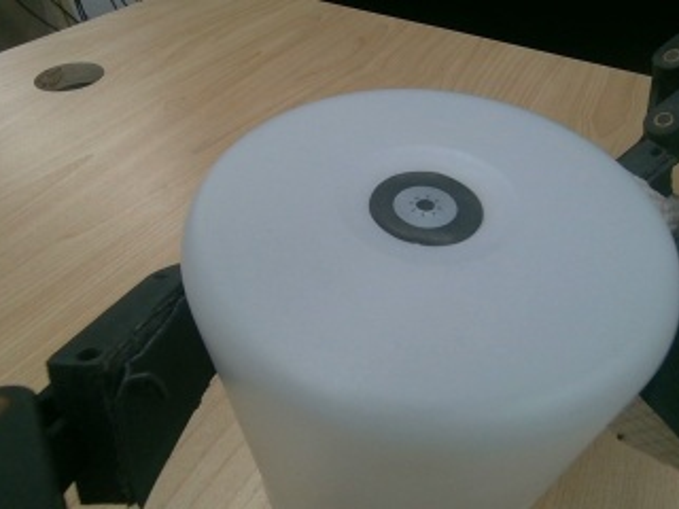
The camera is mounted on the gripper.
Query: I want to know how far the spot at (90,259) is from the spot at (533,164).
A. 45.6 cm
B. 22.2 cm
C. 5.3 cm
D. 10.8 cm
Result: B. 22.2 cm
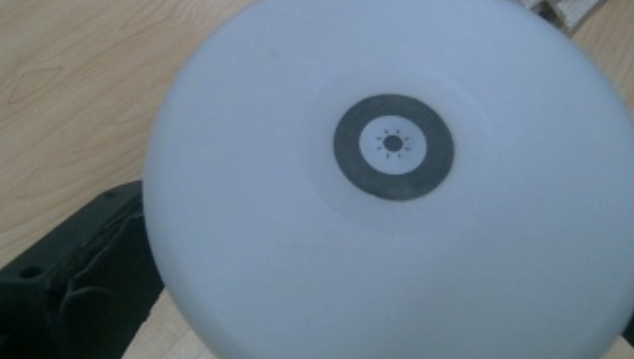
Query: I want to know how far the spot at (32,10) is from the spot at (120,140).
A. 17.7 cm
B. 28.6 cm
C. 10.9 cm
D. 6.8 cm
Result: C. 10.9 cm
